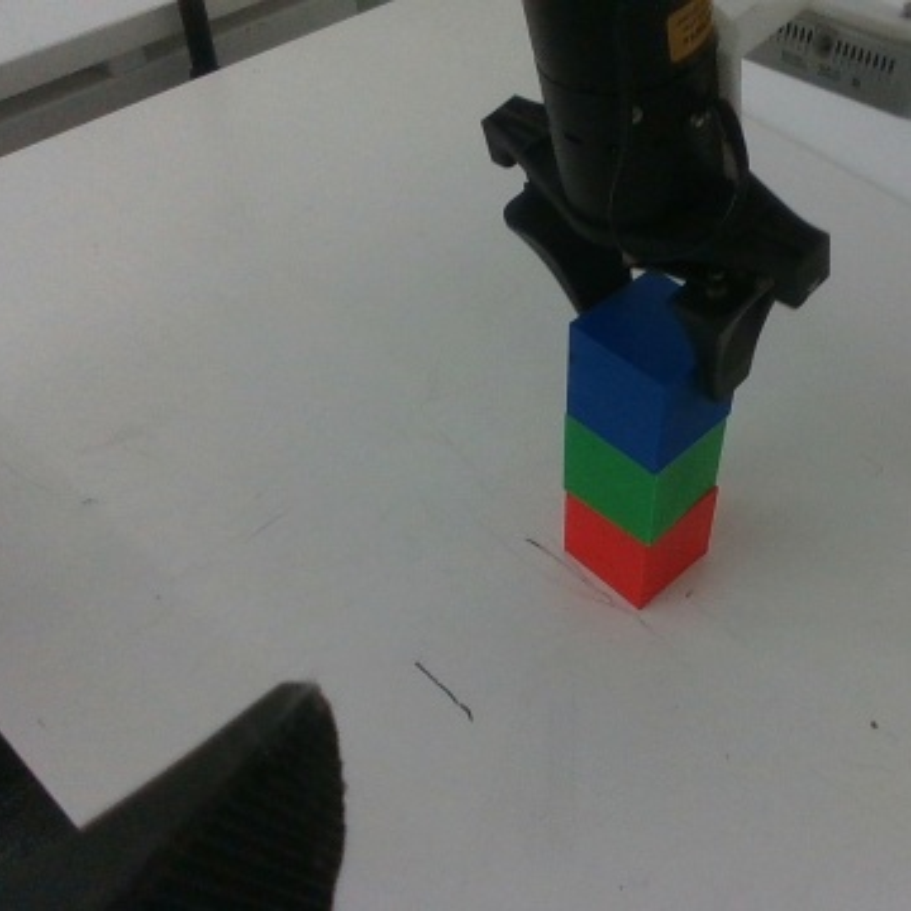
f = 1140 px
**Question:** For alignment with the small dark scribble at [444, 689], what lateral step should the arm take?
(1) 0.088 m to the right
(2) 0.088 m to the left
**Answer:** (2) 0.088 m to the left

**Question:** What is the depth gap between the gripper fingertips and the small dark scribble at [444, 689], along the approach direction only?
(1) 0.038 m
(2) 0.162 m
(3) 0.079 m
(4) 0.332 m
**Answer:** (4) 0.332 m

